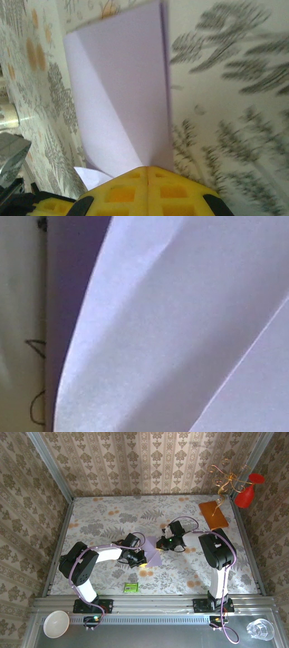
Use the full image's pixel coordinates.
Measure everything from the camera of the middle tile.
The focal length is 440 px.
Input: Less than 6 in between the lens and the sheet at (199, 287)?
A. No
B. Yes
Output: B
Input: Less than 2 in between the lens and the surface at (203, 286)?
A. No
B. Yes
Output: A
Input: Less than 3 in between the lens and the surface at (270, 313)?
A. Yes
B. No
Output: B
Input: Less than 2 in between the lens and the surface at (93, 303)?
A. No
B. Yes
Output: A
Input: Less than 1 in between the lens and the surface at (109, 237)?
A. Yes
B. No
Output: B
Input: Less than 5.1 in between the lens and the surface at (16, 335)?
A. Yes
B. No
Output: A
